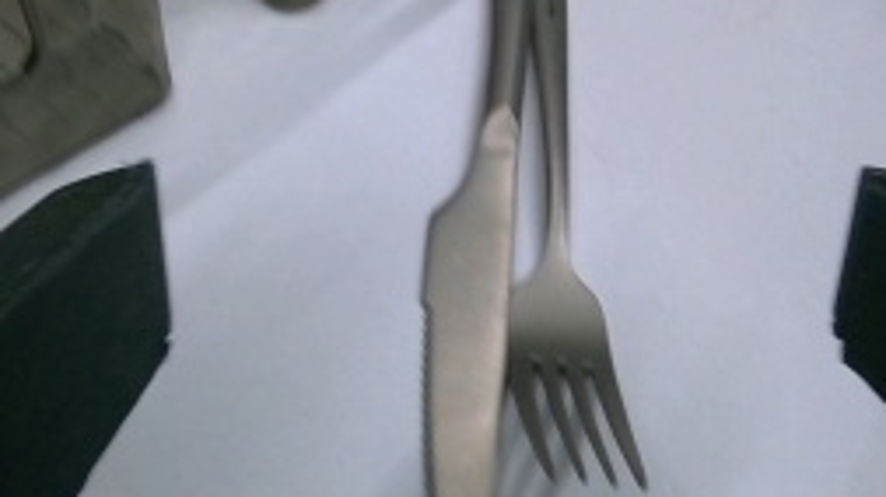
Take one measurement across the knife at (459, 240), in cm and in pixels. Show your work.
Actual size ~ 2.1 cm
Endpoints: (430, 238), (514, 244)
Size in the image = sqrt((514 - 430)**2 + (244 - 238)**2) = 84 px
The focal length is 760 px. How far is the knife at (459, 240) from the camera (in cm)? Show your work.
Depth = focal length * actual size / size in the image = 760 * 2.1 / 84 = 19.0 cm
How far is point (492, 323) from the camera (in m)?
0.17
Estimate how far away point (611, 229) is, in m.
0.20
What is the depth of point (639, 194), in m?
0.21
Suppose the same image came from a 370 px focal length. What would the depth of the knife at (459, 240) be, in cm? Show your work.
Depth = focal length * actual size / size in the image = 370 * 2.1 / 84 = 9.2 cm
